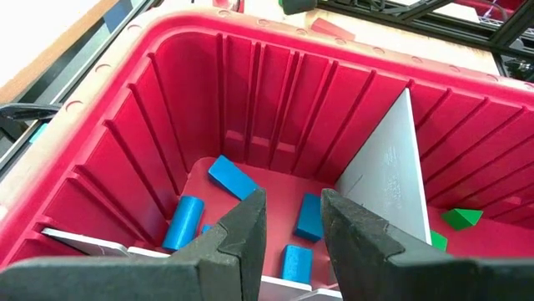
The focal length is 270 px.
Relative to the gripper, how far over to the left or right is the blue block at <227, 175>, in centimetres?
left 6.5 centimetres
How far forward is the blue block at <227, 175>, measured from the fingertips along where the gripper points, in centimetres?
22.2 centimetres
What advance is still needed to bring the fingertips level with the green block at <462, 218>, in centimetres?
20.8 centimetres
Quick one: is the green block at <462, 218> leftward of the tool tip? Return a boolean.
false
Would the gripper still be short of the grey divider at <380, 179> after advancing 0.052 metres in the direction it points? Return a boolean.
true
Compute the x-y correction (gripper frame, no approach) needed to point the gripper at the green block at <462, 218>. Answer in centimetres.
right 24.6 centimetres, down 14.8 centimetres
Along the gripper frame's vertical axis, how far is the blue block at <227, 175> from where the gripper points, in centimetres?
down 9.1 centimetres
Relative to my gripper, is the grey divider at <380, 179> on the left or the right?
right
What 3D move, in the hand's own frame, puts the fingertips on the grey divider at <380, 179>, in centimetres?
right 8.6 centimetres, down 4.6 centimetres, forward 11.6 centimetres
